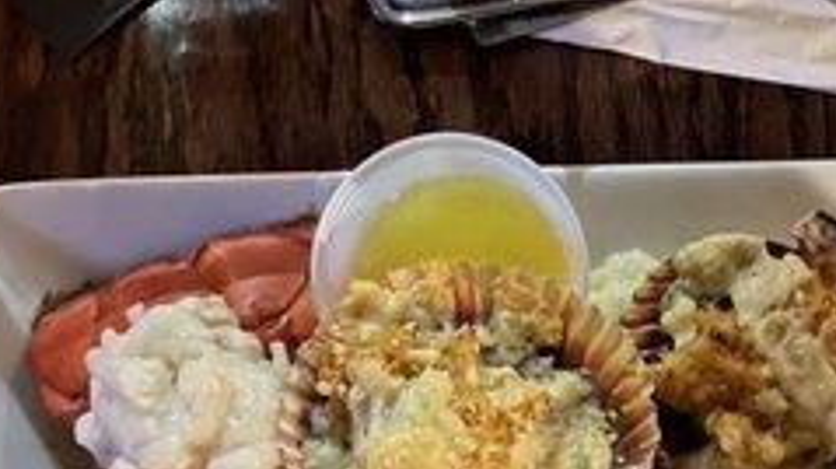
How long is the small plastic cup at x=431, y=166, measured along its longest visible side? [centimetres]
5.8
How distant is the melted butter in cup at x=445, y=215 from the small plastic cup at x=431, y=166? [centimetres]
1.2
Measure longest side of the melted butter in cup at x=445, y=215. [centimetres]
6.1
